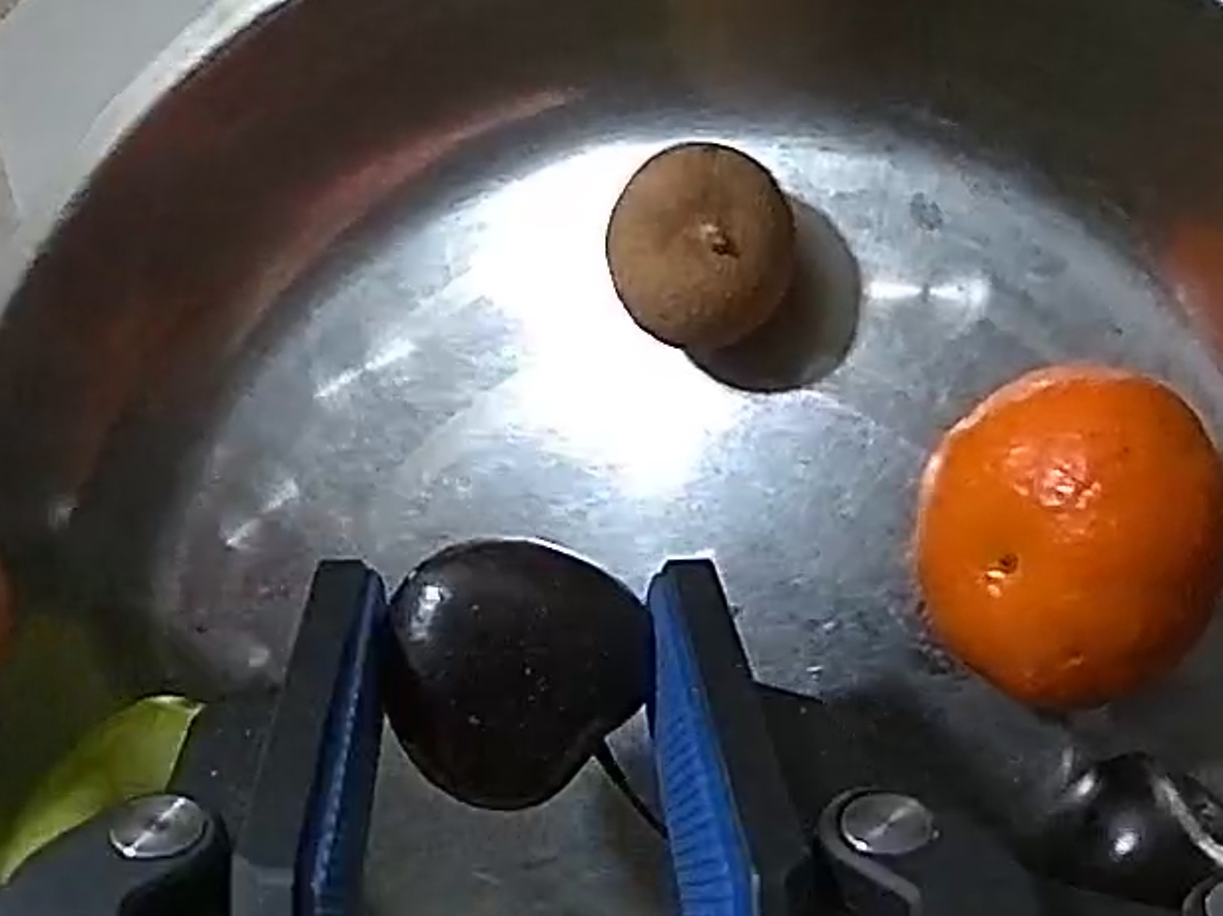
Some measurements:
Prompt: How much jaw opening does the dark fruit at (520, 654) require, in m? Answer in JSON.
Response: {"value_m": 0.026}

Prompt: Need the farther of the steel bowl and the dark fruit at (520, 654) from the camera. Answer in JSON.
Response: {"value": "steel bowl"}

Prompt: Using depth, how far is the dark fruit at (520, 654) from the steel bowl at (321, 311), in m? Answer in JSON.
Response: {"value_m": 0.085}

